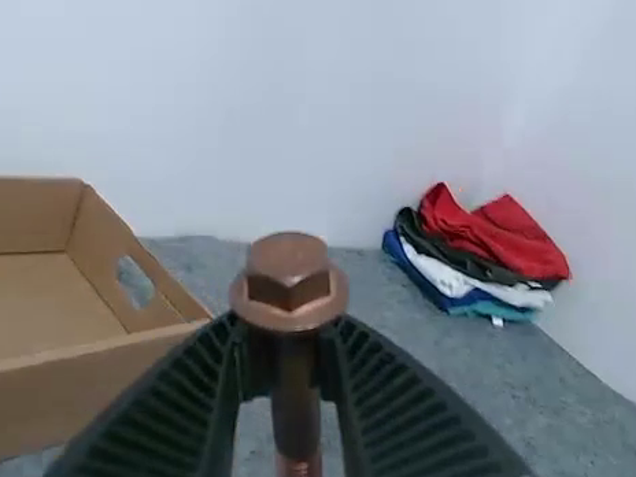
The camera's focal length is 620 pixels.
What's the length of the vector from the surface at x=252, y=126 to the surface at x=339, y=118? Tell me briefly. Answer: Looks like 4.0 in.
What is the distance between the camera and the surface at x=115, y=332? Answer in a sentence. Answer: The camera is 17.7 in from the surface at x=115, y=332.
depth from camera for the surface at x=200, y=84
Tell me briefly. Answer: 21.3 in.
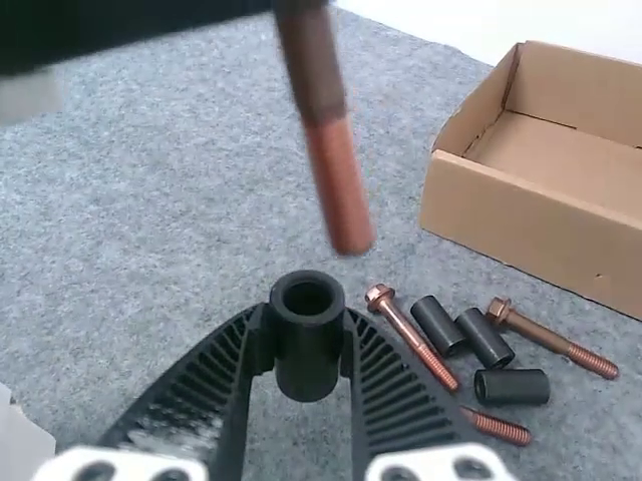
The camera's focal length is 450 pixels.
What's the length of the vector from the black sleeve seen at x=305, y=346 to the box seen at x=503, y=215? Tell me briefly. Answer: Looks like 8.1 in.
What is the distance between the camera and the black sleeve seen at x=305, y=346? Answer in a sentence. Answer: The camera is 4.6 in from the black sleeve seen at x=305, y=346.
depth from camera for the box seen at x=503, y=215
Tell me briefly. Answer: 11.1 in.
